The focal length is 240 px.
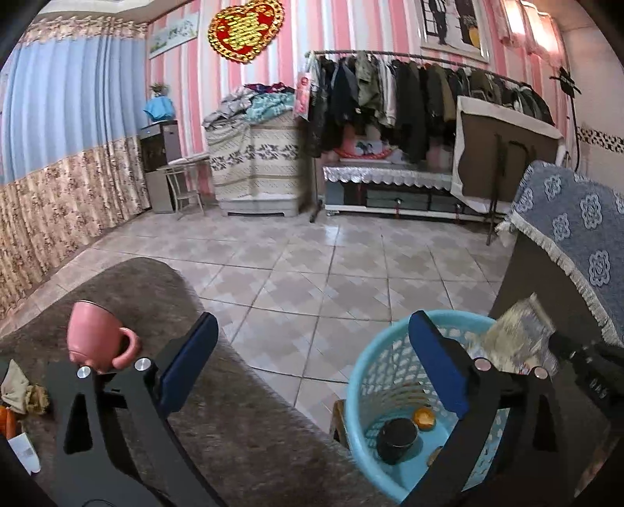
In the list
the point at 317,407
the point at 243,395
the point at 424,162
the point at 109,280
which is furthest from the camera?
the point at 424,162

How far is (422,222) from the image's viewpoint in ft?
5.896

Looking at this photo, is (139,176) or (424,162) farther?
(139,176)

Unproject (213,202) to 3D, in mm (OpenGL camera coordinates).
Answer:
(-1033, 482, -2359)

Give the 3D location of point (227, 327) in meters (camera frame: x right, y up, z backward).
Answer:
(-0.350, -0.327, -0.918)

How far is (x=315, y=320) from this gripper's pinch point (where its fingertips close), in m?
0.858

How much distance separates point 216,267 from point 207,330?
1.340 m

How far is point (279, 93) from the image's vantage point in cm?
163.9

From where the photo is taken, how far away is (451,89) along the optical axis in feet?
3.973

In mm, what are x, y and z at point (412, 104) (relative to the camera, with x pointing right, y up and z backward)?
(680, 972, -1318)

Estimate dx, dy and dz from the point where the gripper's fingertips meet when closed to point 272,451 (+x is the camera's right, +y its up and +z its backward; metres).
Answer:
(-0.031, -0.127, -0.009)

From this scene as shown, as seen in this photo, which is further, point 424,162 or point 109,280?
point 424,162

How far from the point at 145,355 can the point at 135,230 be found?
241.6 cm

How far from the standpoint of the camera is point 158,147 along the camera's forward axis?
204.3 cm

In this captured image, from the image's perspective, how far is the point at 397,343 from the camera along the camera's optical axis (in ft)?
0.863

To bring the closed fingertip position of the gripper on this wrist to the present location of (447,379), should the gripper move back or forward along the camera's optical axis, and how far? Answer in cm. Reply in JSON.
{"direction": "back", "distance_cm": 6.4}

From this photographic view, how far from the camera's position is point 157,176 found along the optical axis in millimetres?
2158

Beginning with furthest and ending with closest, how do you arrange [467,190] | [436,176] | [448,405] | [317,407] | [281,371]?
1. [436,176]
2. [467,190]
3. [281,371]
4. [317,407]
5. [448,405]

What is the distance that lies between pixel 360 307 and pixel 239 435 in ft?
2.952

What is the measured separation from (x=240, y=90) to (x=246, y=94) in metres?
0.095

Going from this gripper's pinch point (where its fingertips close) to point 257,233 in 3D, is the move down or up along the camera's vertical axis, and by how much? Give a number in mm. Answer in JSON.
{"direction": "up", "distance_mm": 141}

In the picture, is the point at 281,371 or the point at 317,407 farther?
the point at 281,371

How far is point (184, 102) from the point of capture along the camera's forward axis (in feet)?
6.635

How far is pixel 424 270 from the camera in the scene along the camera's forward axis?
122.4 centimetres

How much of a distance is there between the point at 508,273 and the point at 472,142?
103.4cm

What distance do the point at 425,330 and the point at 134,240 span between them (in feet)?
7.742

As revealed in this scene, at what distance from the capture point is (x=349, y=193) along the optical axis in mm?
1856
